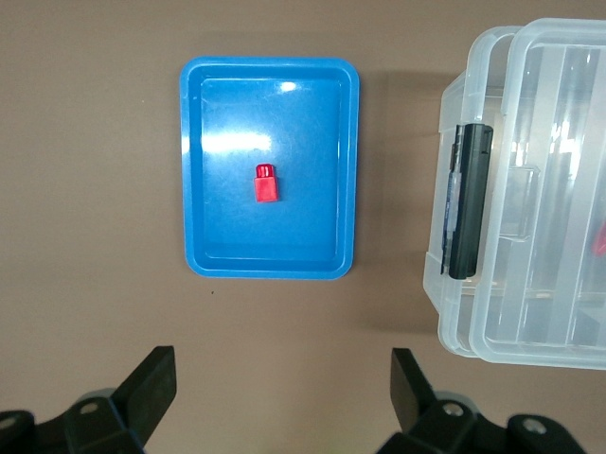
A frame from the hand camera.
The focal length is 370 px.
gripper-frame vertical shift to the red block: Up: 100 mm.
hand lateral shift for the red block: Left: 49 mm.
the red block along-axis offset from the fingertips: 405 mm.
